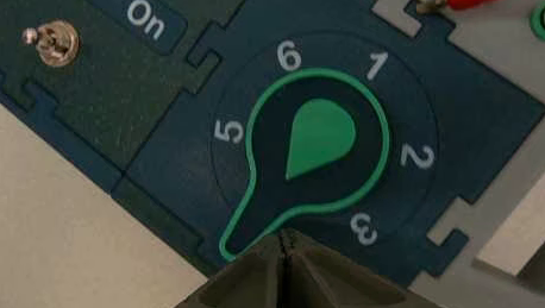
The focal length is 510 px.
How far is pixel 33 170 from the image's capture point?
0.918 feet

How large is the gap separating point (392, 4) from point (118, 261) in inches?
7.64

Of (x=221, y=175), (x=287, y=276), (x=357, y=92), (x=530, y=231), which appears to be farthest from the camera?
(x=530, y=231)

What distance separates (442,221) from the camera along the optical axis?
15.9 cm

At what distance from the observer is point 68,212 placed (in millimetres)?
276

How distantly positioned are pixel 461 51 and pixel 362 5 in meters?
0.03

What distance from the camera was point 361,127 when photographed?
14.9 cm

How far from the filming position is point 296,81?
151 millimetres

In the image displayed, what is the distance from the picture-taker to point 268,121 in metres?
0.16

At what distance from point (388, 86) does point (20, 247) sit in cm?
22.8

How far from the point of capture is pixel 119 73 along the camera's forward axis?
17.9cm

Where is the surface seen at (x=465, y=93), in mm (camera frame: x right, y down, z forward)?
(60, -19, 159)

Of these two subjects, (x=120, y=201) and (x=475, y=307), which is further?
(x=120, y=201)

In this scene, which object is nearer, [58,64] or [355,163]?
[355,163]

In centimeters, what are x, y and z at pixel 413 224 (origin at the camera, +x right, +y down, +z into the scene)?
(4.4, 2.2, 16.1)

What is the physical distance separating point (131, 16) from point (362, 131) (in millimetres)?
92

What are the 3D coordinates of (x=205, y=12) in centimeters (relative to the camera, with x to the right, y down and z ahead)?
(-2.3, -4.9, 17.4)

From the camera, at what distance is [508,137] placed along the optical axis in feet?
0.51

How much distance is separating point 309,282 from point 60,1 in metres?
0.14

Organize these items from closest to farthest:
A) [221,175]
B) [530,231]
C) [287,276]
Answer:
1. [287,276]
2. [221,175]
3. [530,231]

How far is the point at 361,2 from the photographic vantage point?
16.5 cm

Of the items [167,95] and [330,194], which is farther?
[167,95]

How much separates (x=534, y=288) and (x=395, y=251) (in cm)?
4.4
